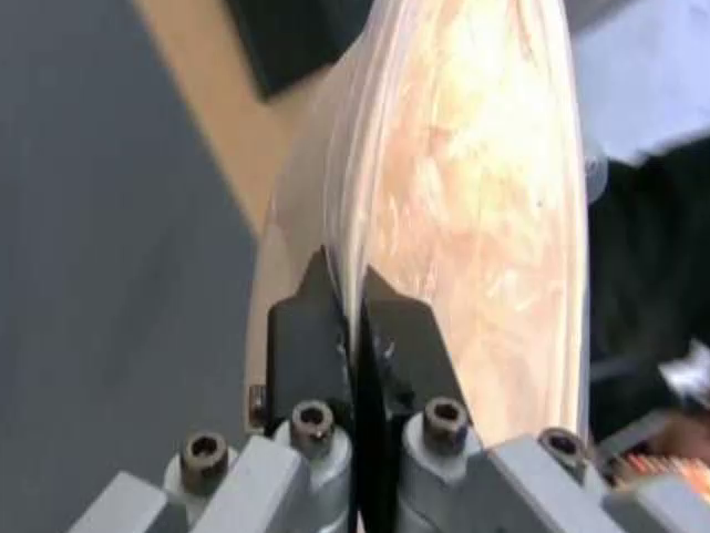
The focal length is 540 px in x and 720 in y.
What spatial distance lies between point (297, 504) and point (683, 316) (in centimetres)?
119.7

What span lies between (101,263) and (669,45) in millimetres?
2693

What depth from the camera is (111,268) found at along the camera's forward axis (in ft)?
0.942

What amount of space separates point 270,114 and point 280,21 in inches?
2.59

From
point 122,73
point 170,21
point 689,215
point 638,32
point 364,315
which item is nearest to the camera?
point 364,315

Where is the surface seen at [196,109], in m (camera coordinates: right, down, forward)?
(-0.114, -0.085, 0.379)

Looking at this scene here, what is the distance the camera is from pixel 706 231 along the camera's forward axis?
106.8cm

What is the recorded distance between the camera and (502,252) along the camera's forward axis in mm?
200

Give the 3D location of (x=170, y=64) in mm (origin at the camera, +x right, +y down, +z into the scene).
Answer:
(-128, -104, 361)

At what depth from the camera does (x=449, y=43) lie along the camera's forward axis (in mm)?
184

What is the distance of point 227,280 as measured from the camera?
1.229 ft

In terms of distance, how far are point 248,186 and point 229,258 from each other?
0.189 feet

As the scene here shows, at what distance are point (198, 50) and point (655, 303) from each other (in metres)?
1.012

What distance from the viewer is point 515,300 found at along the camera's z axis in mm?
202

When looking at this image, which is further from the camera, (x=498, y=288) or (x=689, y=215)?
(x=689, y=215)

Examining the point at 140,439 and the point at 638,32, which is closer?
the point at 140,439

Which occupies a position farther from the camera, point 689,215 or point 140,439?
point 689,215

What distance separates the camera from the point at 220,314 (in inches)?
14.28

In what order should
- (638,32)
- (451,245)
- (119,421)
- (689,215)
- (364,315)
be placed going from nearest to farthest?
(364,315), (451,245), (119,421), (689,215), (638,32)

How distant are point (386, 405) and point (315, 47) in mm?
360

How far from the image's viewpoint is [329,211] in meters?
0.143

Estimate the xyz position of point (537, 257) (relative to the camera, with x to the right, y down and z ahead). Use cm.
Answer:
(6.5, -0.2, 20.5)

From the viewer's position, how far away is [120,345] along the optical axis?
0.932 feet
